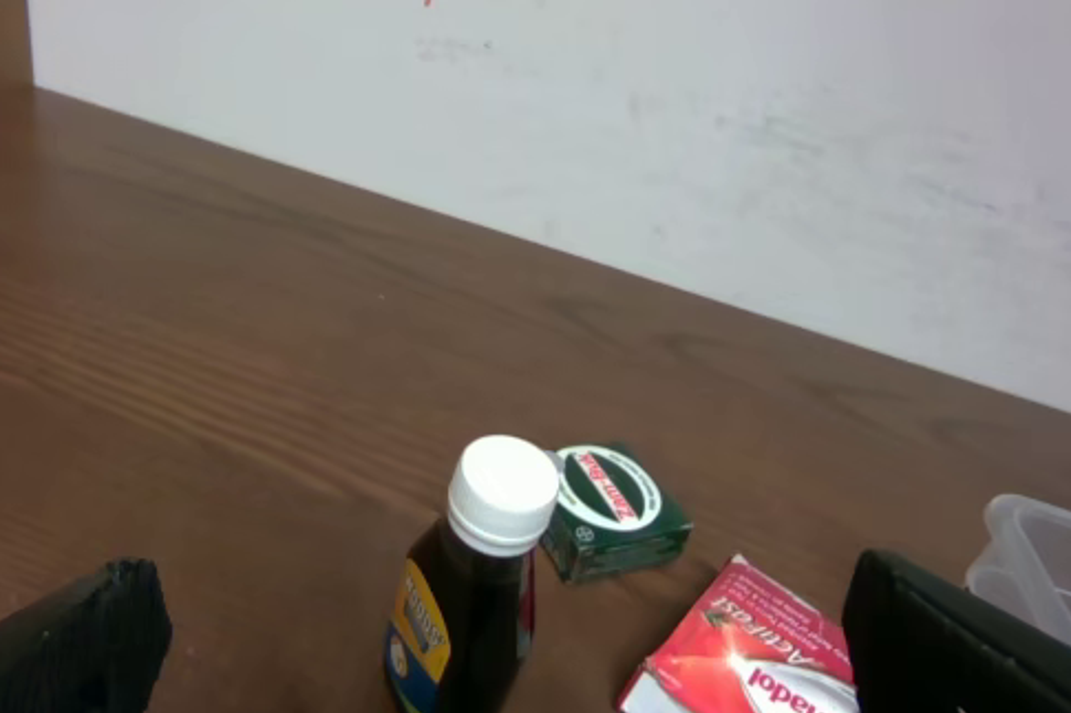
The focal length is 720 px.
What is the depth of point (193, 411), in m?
0.353
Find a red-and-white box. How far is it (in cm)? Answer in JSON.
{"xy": [745, 674], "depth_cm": 25.5}
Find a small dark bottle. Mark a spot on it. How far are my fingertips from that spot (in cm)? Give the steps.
Where the fingertips would meet: at (481, 592), depth ≈ 9.5 cm
Small dark bottle: at (462, 612), depth ≈ 20.8 cm
Ahead = object depth − fingertip depth = 20.8 − 9.5 = 11.3 cm
Right of the fingertips ≈ -0.7 cm
Down from the fingertips ≈ 4.6 cm
Straight-line distance = √(ahead² + right² + down²) = √(11.3² + (-0.7)² + 4.6²) = 12.2 cm
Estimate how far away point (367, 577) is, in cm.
29.6
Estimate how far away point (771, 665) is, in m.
0.260
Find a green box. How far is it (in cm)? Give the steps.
Location: (619, 530)
Opposite edges: (599, 447), (624, 570)
Size in pixels = √((624 − 599)² + (570 − 447)²) = 126 px
True size ≈ 6.0 cm
Depth = focal length × true size / size in pixels = 720 × 6.0 / 126 = 34.3 cm
